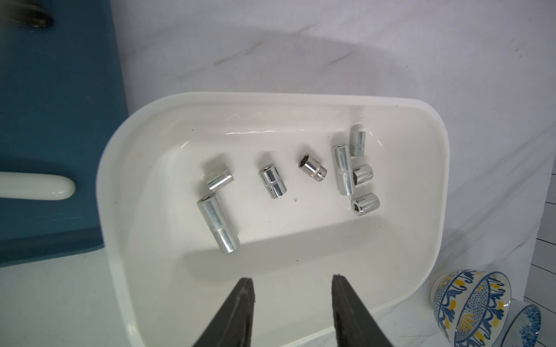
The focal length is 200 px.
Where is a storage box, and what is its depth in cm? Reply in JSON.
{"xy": [271, 264], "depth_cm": 19.6}
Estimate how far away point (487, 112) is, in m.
0.272
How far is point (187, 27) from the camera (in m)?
0.142
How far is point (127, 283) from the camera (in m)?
0.101
